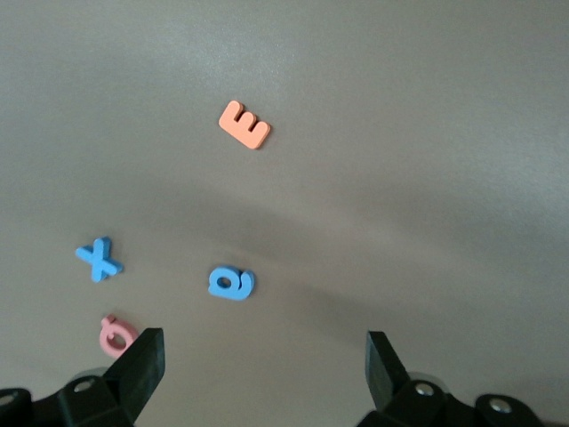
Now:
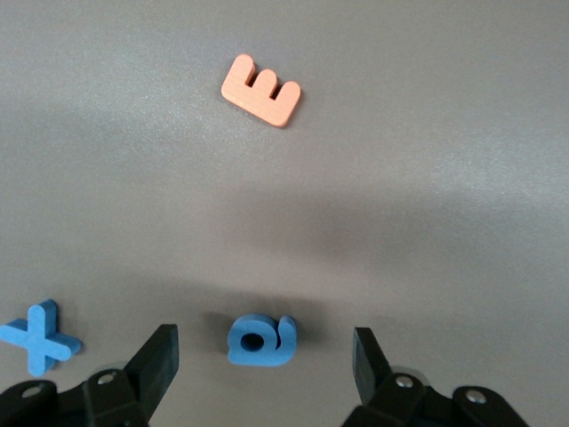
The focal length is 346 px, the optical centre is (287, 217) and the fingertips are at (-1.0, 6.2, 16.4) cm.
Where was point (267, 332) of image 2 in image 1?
[233, 278]
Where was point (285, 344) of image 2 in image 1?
[245, 287]
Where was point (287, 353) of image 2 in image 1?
[245, 293]
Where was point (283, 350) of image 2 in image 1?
[243, 291]
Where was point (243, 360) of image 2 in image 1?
[217, 293]
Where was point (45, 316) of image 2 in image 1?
[103, 246]
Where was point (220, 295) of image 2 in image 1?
[207, 250]
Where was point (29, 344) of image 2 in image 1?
[93, 262]
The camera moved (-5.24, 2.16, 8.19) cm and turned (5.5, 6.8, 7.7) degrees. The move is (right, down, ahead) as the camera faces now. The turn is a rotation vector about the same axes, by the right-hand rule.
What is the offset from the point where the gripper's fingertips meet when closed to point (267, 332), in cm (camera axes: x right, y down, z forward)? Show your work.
Same point in image 1: (233, 278)
Lens distortion: small
Without the rotation = (233, 278) rotated by (-5.5, -6.8, -7.7) degrees = (200, 325)
Shift in x = 200 - 267 = -67 px
Pixels from centre = 200 - 287 = -87 px
Depth = (focal length × move right - pixels from centre × move ahead) / shift = (346 × (-5.24) - (-87) × 8.19) / (-67) = (-1813.04 - (-712.53)) / (-67) = -1100.51 / (-67) = 16.4 cm
Right of the camera = (x - centre x) × depth / focal length = (267 - 287) × 16.4 / 346 = -0.9 cm
Down from the camera = (y - centre y) × depth / focal length = (332 - 217) × 16.4 / 346 = 5.5 cm
Offset = (right, down, depth) - fingertips = (-0.9, 5.5, 16.4) - (-1.0, 6.2, 16.4) = (0.1, -0.7, 0.0) cm
Would closing now pinch that exact spot? yes
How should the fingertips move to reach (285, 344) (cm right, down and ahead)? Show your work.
Same point in image 1: (245, 287)
Lens distortion: small
Without the rotation = (245, 287) rotated by (-5.5, -6.8, -7.7) degrees = (214, 332)
Shift in x = 214 - 285 = -71 px
Pixels from centre = 214 - 287 = -73 px
Depth = (focal length × move right - pixels from centre × move ahead) / shift = (346 × (-5.24) - (-73) × 8.19) / (-71) = (-1813.04 - (-597.87)) / (-71) = -1215.17 / (-71) = 17.1 cm
Right of the camera = (x - centre x) × depth / focal length = (285 - 287) × 17.1 / 346 = -0.1 cm
Down from the camera = (y - centre y) × depth / focal length = (344 - 217) × 17.1 / 346 = 6.3 cm
Offset = (right, down, depth) - fingertips = (-0.1, 6.3, 17.1) - (-1.0, 6.2, 16.4) = (0.9, 0.1, 0.7) cm
Would closing now pinch that exact spot? maybe
